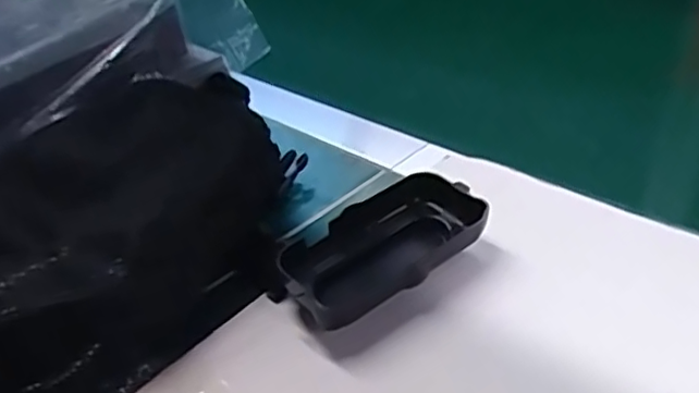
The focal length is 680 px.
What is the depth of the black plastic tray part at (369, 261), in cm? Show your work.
Opposite edges: (296, 302), (476, 197)
Real size ≈ 10.8 cm
Apparent size = √((476 - 296)² + (302 - 197)²) = 208 px
Depth = focal length · real size / apparent size = 680 · 10.8 / 208 = 35.3 cm
